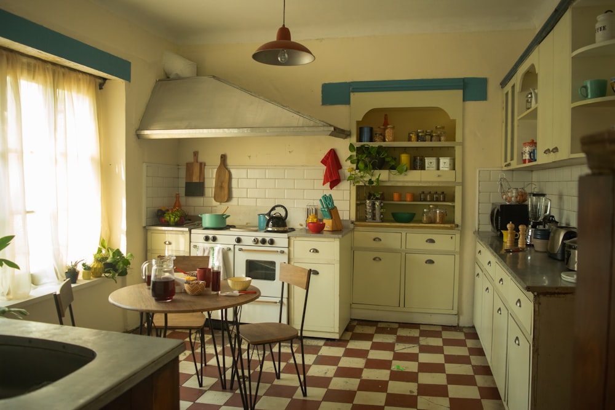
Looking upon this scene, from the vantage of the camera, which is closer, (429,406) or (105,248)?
(429,406)

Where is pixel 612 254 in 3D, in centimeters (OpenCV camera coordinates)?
(50, 8, 79)

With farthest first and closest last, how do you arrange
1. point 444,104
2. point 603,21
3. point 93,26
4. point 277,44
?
point 444,104, point 93,26, point 277,44, point 603,21

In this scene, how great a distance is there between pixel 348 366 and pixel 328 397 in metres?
0.59

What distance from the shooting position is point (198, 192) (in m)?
5.46

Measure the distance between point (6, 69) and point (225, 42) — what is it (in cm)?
240

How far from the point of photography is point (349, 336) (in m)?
4.56

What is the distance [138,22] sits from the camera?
4672 mm

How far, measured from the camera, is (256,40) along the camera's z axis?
5258 mm

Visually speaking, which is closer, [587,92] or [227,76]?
[587,92]

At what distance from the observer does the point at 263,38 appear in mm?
5242

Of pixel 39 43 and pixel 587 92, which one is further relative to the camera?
pixel 39 43

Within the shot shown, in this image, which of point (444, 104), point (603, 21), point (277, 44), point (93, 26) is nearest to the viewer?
point (603, 21)

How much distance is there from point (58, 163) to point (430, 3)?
139 inches

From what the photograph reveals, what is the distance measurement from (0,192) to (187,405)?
1.97 meters

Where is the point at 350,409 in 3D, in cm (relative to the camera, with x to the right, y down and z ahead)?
(28, 132, 311)

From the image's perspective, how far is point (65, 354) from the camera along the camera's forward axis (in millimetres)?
1606

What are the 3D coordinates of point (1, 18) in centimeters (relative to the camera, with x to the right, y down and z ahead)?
(-201, -123, 316)

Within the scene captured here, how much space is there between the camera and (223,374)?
348 cm

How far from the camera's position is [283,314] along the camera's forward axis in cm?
456

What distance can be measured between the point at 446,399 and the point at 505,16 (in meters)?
3.56

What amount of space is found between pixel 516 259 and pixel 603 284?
8.20 ft

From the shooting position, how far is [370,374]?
12.1 ft
